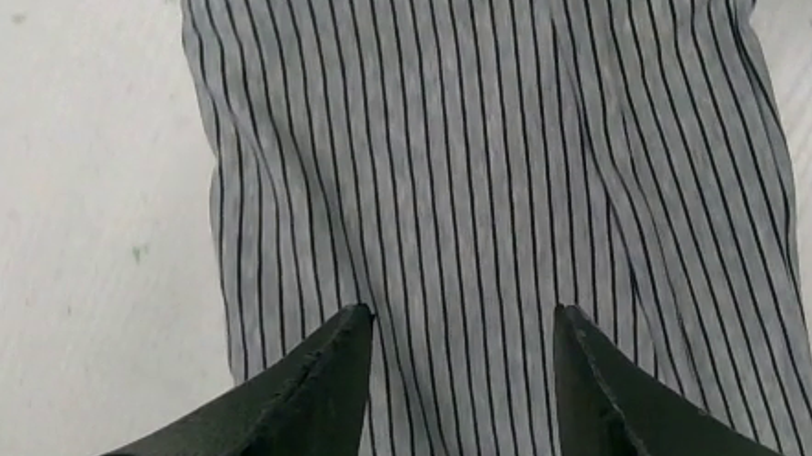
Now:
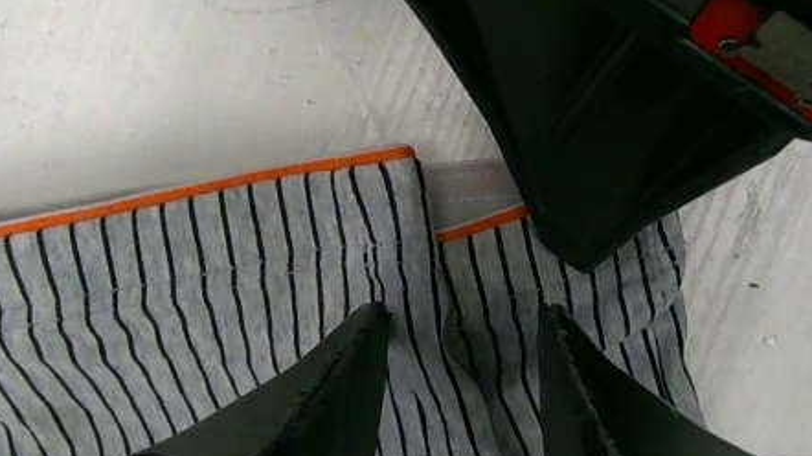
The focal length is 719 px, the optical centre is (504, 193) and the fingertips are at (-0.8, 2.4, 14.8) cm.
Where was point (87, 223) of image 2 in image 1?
out of view
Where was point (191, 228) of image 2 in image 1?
out of view
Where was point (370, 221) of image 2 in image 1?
out of view
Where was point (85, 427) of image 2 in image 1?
[295, 54]
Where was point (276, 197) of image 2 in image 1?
out of view
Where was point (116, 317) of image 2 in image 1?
out of view
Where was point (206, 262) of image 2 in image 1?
out of view
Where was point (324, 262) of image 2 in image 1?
out of view
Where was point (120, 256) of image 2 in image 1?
out of view
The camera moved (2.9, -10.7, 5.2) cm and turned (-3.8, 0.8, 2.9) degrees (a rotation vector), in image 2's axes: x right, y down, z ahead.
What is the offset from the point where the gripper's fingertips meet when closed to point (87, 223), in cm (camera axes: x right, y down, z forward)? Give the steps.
In image 1: out of view, so can't triangulate
Depth ≈ 15.3 cm
Right of the camera = (x - centre x) × depth / focal length = (87 - 504) × 15.3 / 719 = -8.9 cm
Down from the camera = (y - centre y) × depth / focal length = (223 - 193) × 15.3 / 719 = 0.6 cm
From the fingertips = (right, down, depth) - fingertips = (-8.9, 0.6, 15.3) - (-0.8, 2.4, 14.8) = (-8.1, -1.8, 0.5) cm
Between the fingers? no
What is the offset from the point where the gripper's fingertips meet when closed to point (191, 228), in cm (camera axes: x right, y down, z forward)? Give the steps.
In image 1: out of view, so can't triangulate
Depth ≈ 15.5 cm
Right of the camera = (x - centre x) × depth / focal length = (191 - 504) × 15.5 / 719 = -6.7 cm
Down from the camera = (y - centre y) × depth / focal length = (228 - 193) × 15.5 / 719 = 0.8 cm
From the fingertips = (right, down, depth) - fingertips = (-6.7, 0.8, 15.5) - (-0.8, 2.4, 14.8) = (-5.9, -1.6, 0.7) cm
Between the fingers? no
